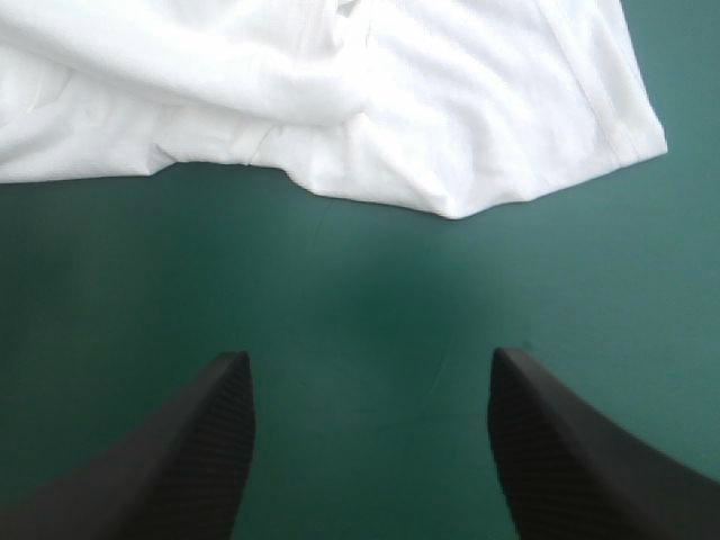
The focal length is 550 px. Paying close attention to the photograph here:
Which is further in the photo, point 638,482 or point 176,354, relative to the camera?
point 176,354

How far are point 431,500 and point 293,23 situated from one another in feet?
0.672

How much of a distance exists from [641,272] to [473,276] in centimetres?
6.7

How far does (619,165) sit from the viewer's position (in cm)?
22.8

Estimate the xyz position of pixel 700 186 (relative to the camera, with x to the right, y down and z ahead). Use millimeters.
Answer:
(137, -23, 226)

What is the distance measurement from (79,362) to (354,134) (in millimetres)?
155

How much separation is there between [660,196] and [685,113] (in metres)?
0.035

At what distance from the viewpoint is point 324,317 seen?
0.237 m

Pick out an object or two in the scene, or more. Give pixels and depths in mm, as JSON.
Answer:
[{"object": "white T-shirt", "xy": [339, 91], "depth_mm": 226}]

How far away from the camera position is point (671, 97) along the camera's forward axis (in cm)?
22.7

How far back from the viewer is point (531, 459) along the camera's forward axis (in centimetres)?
9.6

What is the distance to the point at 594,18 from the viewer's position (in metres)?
0.227

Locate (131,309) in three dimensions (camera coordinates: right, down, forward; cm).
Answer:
(-9.9, 2.9, 24.3)

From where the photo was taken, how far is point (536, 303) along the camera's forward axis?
0.231 m

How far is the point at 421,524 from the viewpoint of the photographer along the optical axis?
23.6 centimetres

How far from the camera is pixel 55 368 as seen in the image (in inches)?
9.65

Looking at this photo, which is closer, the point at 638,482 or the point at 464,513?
the point at 638,482
